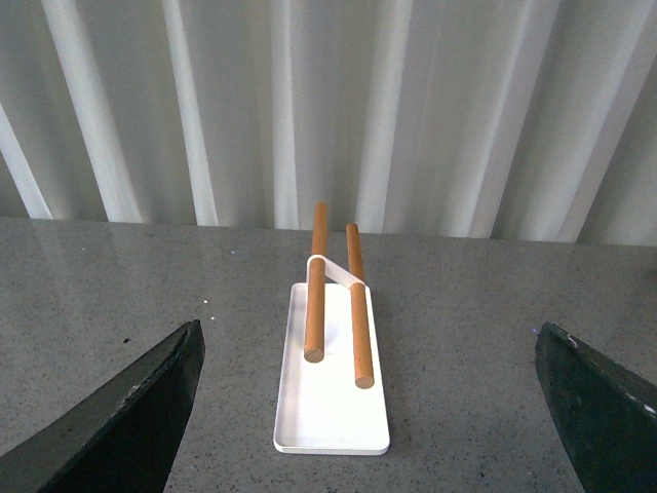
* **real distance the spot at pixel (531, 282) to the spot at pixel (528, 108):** 26.9 cm
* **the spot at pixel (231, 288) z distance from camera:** 57.7 cm
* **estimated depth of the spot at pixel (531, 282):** 61.8 cm
